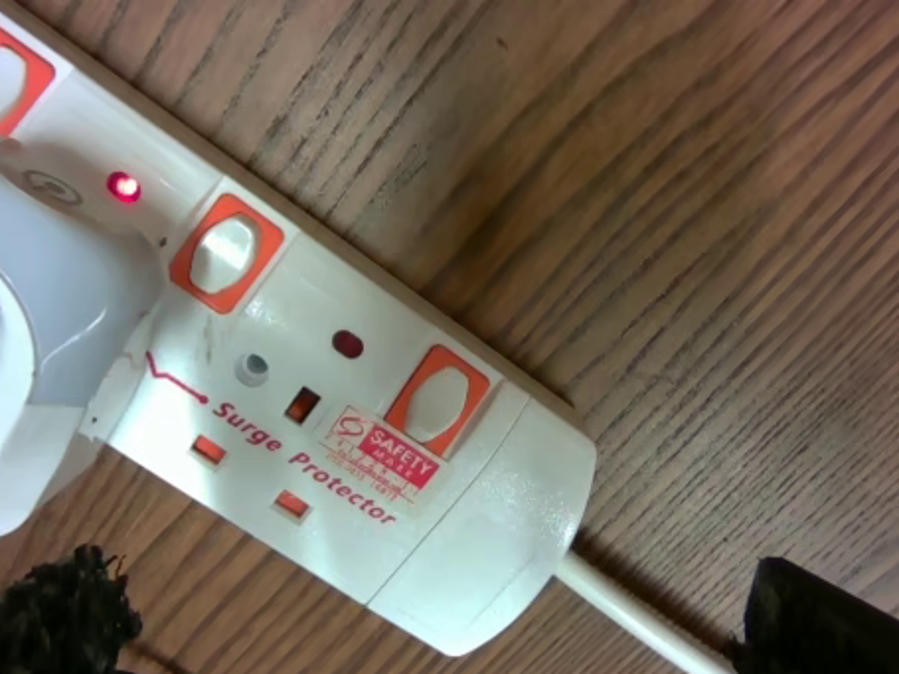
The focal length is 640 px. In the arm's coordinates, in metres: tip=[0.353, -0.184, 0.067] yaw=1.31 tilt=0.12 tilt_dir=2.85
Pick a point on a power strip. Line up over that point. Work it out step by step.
Power strip: at (332, 416)
Going straight down, the gripper lands at: (439, 446)
Error right in the picture ~ -0.022 m
Error up in the picture ~ 0.006 m
Picture right, in the arm's axes = (cos(yaw), sin(yaw)) = (cos(1.31), sin(1.31)) = (0.258, 0.966)
Picture up, in the arm's axes = (-sin(yaw), cos(yaw)) = (-0.966, 0.258)
Move = error right * picture right + error up * picture up = -0.022 * (0.258, 0.966) + 0.006 * (-0.966, 0.258) = (-0.011, -0.020) m
Target = tip + move = (0.353, -0.184) + (-0.011, -0.020) = (0.342, -0.204) m
Length of the move = sqrt((-0.011)**2 + (-0.020)**2) = 0.023 m
Already lined up (within 0.02 m)? 0.023 >= 0.02, so no
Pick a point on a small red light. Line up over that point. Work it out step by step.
Small red light: at (121, 184)
Going straight down, the gripper lands at: (439, 446)
Error right in the picture ~ -0.063 m
Error up in the picture ~ 0.056 m
Picture right, in the arm's axes = (cos(yaw), sin(yaw)) = (cos(1.31), sin(1.31)) = (0.258, 0.966)
Picture up, in the arm's axes = (-sin(yaw), cos(yaw)) = (-0.966, 0.258)
Move = error right * picture right + error up * picture up = -0.063 * (0.258, 0.966) + 0.056 * (-0.966, 0.258) = (-0.070, -0.046) m
Target = tip + move = (0.353, -0.184) + (-0.070, -0.046) = (0.283, -0.230) m
Length of the move = sqrt((-0.070)**2 + (-0.046)**2) = 0.084 m
Already lined up (within 0.02 m)? 0.084 >= 0.02, so no
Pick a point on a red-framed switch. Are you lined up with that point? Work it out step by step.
Red-framed switch: at (232, 246)
Going straight down, the gripper lands at: (439, 446)
Error right in the picture ~ -0.042 m
Error up in the picture ~ 0.043 m
Picture right, in the arm's axes = (cos(yaw), sin(yaw)) = (cos(1.31), sin(1.31)) = (0.258, 0.966)
Picture up, in the arm's axes = (-sin(yaw), cos(yaw)) = (-0.966, 0.258)
Move = error right * picture right + error up * picture up = -0.042 * (0.258, 0.966) + 0.043 * (-0.966, 0.258) = (-0.052, -0.029) m
Target = tip + move = (0.353, -0.184) + (-0.052, -0.029) = (0.301, -0.213) m
Length of the move = sqrt((-0.052)**2 + (-0.029)**2) = 0.060 m
Lined up (within 0.02 m)? 0.060 >= 0.02, so no
